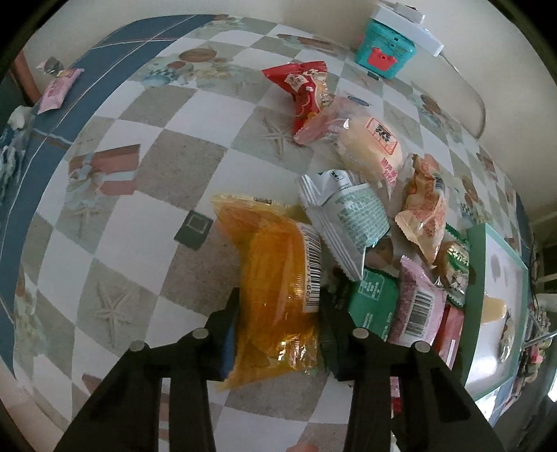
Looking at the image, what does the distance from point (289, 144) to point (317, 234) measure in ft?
0.307

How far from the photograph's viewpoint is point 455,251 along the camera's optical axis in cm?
15.7

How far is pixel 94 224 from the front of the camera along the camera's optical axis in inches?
4.86

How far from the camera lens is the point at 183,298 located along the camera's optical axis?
0.128 metres

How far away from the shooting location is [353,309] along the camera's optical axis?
0.121 metres

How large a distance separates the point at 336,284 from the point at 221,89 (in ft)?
0.691

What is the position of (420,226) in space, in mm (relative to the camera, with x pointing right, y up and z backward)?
(111, 9, -140)

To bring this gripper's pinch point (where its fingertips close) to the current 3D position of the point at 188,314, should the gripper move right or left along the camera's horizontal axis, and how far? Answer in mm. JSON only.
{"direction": "left", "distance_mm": 58}

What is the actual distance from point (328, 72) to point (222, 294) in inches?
11.28

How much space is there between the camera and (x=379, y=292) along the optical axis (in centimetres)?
12.8

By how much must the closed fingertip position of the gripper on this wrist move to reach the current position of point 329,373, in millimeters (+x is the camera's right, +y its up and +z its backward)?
(39, -66, -2)

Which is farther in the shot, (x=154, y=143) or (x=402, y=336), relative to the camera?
(x=154, y=143)

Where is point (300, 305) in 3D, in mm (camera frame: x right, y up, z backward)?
(11, -32, -99)

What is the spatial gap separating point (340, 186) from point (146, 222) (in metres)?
0.133

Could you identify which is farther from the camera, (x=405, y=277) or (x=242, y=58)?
(x=242, y=58)

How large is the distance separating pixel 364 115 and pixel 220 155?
12.0 centimetres

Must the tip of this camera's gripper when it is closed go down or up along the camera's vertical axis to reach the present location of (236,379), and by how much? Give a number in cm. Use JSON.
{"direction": "down", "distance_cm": 3.8}

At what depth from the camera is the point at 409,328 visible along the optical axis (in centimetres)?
11.8

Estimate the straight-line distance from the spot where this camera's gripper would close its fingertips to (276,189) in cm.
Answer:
7.7

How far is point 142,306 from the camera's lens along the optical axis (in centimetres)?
12.0

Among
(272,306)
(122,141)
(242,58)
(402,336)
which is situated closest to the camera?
(272,306)

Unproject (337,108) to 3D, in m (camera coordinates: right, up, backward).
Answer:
(0.047, 0.103, -0.141)

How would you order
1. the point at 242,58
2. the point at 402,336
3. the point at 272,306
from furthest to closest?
1. the point at 242,58
2. the point at 402,336
3. the point at 272,306

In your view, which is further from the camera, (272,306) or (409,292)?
(409,292)

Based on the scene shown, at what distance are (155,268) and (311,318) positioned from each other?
0.347 ft

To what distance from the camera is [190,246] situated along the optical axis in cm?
13.6

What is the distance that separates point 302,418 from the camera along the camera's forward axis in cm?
12.0
